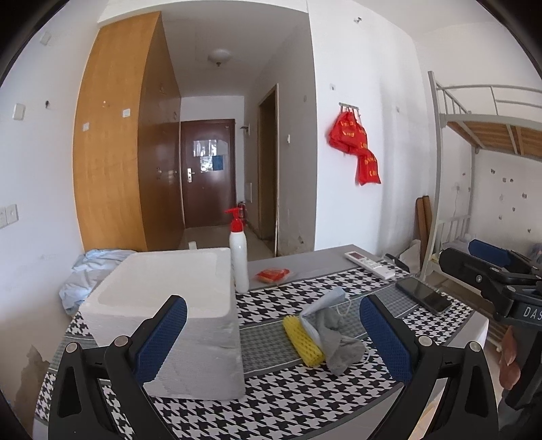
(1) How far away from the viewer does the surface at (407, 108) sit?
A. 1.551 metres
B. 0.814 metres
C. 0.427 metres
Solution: A.
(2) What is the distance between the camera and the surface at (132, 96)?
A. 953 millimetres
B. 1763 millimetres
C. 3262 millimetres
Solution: A.
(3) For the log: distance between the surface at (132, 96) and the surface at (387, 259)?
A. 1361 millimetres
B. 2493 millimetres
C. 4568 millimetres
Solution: B.
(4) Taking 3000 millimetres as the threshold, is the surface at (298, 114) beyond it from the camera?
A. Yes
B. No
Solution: B.
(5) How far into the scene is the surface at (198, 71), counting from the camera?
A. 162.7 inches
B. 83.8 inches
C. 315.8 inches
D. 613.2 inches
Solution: B.
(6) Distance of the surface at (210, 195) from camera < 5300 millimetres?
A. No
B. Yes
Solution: B.
